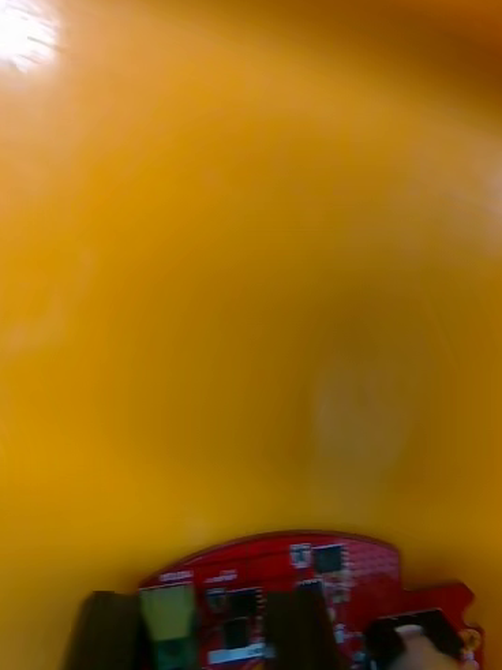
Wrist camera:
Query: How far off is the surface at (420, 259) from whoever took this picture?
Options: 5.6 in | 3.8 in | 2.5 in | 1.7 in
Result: 3.8 in
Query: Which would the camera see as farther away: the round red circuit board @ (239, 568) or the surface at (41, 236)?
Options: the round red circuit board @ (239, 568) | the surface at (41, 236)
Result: the round red circuit board @ (239, 568)
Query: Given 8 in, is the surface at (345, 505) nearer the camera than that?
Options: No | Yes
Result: Yes
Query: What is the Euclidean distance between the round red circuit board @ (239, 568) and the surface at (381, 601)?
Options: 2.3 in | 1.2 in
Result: 1.2 in
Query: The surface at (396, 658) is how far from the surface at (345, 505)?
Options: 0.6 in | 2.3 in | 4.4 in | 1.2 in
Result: 1.2 in
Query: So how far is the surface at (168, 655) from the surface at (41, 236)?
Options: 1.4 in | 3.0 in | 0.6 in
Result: 3.0 in
